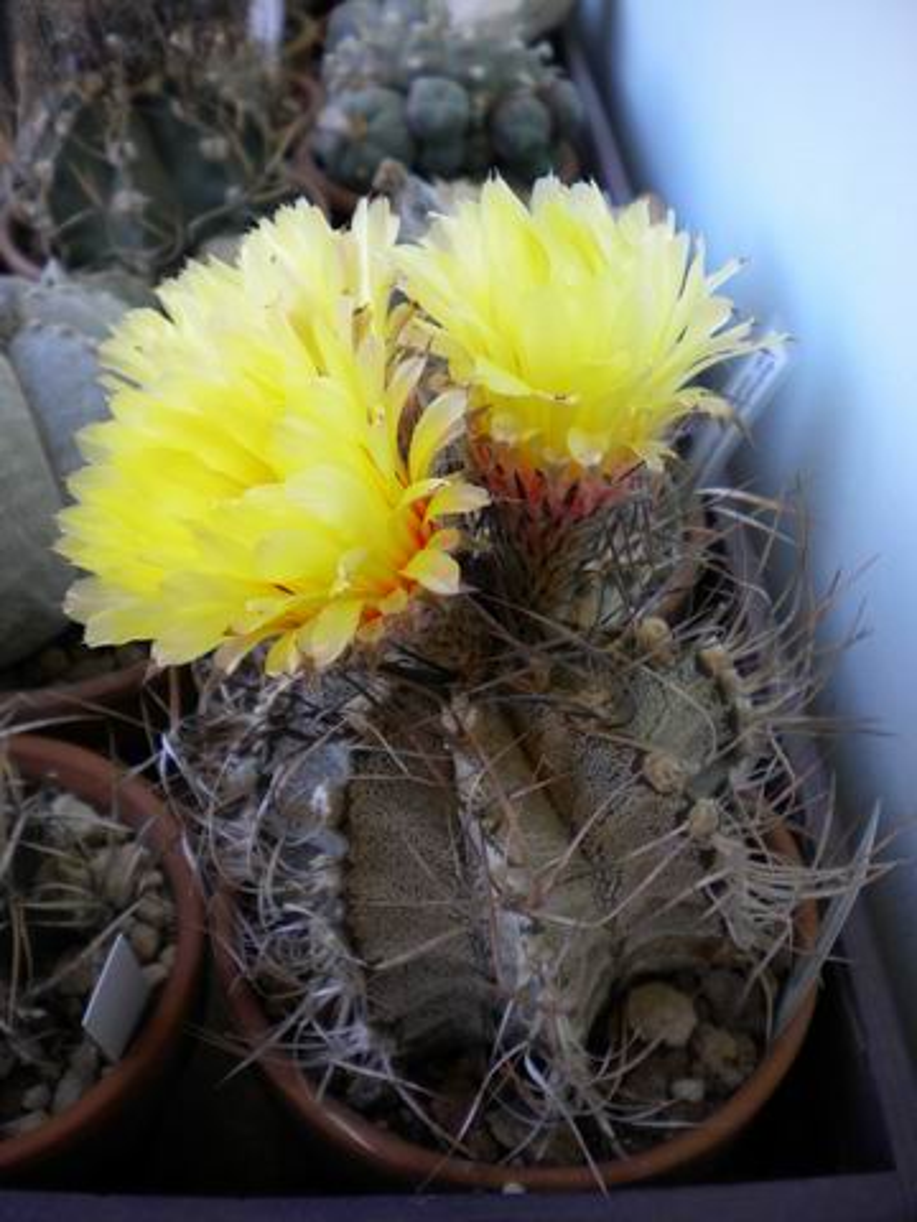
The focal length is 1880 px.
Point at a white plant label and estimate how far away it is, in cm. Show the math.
Position in the image: (118, 1001)
Opposite edges: (108, 1057), (126, 938)
Size in pixels = sqrt((126 - 108)^2 + (1057 - 938)^2) = 120 px
Actual size ≈ 2.2 cm
Distance from the camera = focal length * actual size / size in pixels = 1880 * 2.2 / 120 = 34.5 cm
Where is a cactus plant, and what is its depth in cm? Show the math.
Position in the image: (467, 670)
Opposite edges: (314, 212), (604, 1159)
Size in pixels = sqrt((604 - 314)^2 + (1159 - 212)^2) = 990 px
Actual size ≈ 16.1 cm
Distance from the camera = focal length * actual size / size in pixels = 1880 * 16.1 / 990 = 30.6 cm
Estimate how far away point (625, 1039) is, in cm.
34.8
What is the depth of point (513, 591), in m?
0.307
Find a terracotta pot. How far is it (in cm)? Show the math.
Position in the image: (487, 1174)
Opposite edges: (268, 1078), (757, 1108)
Size in pixels = sqrt((757 - 268)^2 + (1108 - 1078)^2) = 490 px
Actual size ≈ 8.7 cm
Distance from the camera = focal length * actual size / size in pixels = 1880 * 8.7 / 490 = 33.4 cm
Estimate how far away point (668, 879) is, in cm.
32.0
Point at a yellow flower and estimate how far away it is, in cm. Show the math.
Position in the image: (268, 459)
Opposite edges: (192, 658), (360, 210)
Size in pixels = sqrt((360 - 192)^2 + (658 - 210)^2) = 478 px
Actual size ≈ 6.7 cm
Distance from the camera = focal length * actual size / size in pixels = 1880 * 6.7 / 478 = 26.4 cm
